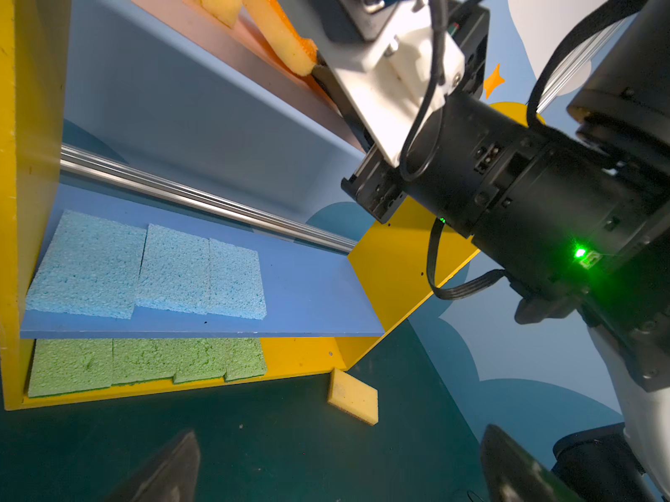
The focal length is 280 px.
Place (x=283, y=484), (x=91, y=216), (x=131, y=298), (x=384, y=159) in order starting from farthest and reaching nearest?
1. (x=283, y=484)
2. (x=91, y=216)
3. (x=131, y=298)
4. (x=384, y=159)

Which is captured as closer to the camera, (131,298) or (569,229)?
(569,229)

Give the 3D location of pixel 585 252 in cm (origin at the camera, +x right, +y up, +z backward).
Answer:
(10.3, -0.1, -11.5)

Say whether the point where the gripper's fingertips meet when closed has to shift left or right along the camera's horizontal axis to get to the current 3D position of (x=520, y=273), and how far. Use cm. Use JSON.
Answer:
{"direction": "right", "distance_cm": 9.0}

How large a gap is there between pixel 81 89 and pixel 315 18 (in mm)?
542

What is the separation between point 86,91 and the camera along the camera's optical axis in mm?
456

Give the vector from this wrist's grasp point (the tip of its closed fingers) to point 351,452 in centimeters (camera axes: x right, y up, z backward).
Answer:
(3.0, -28.2, -39.3)

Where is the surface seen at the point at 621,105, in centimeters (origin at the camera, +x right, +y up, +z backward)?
(10.5, 5.0, -10.7)

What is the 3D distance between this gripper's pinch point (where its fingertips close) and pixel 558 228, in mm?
120

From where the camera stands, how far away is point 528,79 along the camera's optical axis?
30.64 inches

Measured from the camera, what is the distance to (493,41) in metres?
0.668

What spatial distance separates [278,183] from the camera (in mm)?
688

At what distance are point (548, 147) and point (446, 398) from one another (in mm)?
798

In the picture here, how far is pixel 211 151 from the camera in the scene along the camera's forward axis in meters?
0.581

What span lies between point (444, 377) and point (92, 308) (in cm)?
88.5

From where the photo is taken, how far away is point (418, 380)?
29.06 inches

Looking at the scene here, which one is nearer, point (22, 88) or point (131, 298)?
point (22, 88)

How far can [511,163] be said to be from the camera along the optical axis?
0.129 metres

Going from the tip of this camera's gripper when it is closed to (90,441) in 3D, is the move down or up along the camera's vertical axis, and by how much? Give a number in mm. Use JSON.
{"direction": "down", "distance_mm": 143}

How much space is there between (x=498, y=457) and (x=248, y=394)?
44.9cm

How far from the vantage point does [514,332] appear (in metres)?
0.744

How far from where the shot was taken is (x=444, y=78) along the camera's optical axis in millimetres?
131

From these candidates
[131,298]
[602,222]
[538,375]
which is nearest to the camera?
[602,222]

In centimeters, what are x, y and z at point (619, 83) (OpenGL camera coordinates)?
(10.6, 5.8, -11.0)

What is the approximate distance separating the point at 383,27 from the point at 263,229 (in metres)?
0.642

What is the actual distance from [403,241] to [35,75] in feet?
1.601

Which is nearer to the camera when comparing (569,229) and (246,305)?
(569,229)
